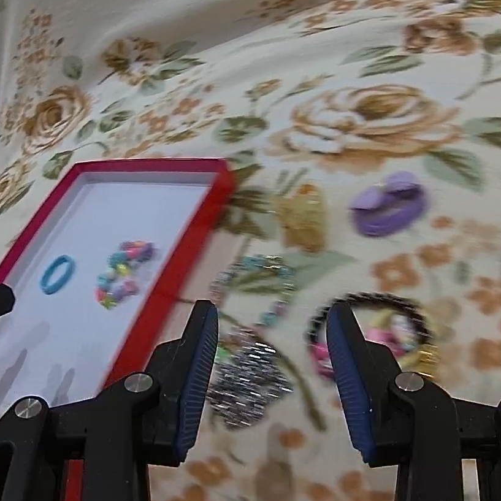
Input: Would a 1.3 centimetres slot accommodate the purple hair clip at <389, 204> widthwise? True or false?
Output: False.
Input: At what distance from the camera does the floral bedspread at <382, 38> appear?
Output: About 37.1 centimetres.
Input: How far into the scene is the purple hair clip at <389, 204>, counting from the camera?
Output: About 22.9 centimetres.
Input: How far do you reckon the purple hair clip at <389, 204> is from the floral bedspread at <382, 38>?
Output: About 24.0 centimetres.
